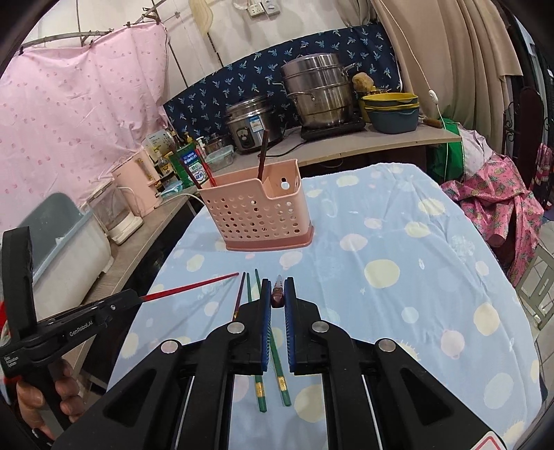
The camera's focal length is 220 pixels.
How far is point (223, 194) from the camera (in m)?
0.356
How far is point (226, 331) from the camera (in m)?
0.073
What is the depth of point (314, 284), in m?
0.310
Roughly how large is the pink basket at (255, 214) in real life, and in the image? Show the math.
Actual span ≈ 15.7 cm
Edges: (246, 169), (266, 250)
Span in the image = √((266 − 246)² + (250 − 169)²) = 83 px
